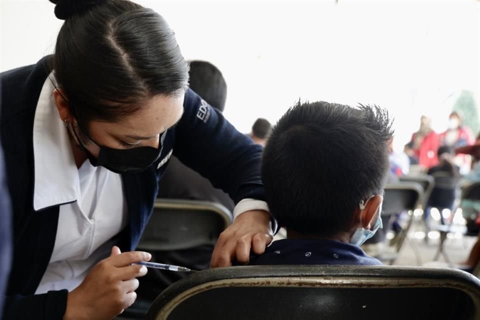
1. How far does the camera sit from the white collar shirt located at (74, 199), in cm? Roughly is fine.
About 136 cm.
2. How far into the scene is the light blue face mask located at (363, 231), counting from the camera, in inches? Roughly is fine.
The camera is 51 in from the light blue face mask located at (363, 231).
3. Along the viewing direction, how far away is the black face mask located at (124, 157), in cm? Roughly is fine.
The camera is 131 cm from the black face mask located at (124, 157).
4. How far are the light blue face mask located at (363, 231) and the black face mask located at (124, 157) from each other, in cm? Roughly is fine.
I get 41 cm.
